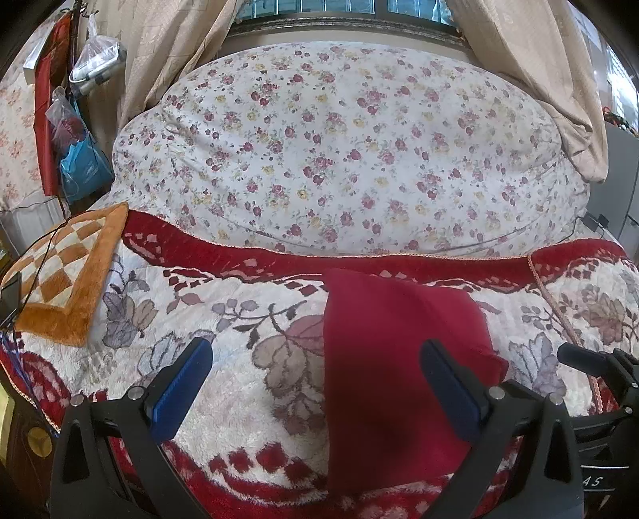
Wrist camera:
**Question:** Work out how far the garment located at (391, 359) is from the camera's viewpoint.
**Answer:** approx. 0.222 m

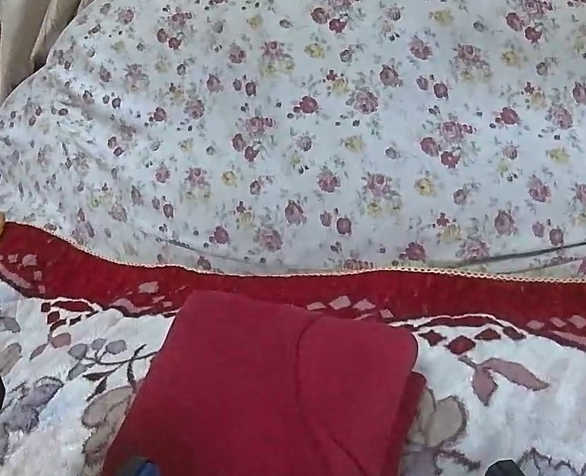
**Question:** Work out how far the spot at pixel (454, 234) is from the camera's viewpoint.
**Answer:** approx. 0.484 m

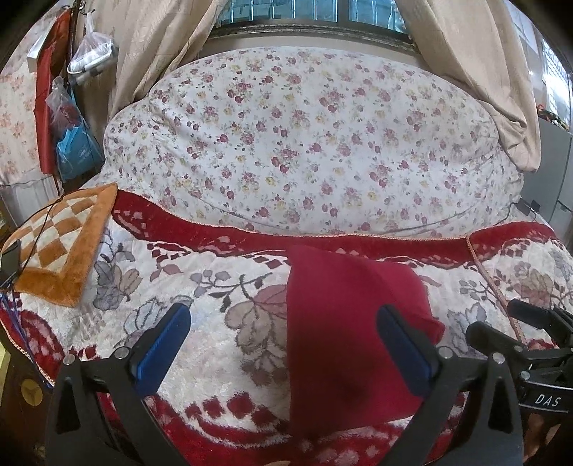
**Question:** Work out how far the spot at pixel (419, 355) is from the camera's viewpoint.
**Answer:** approx. 0.060 m

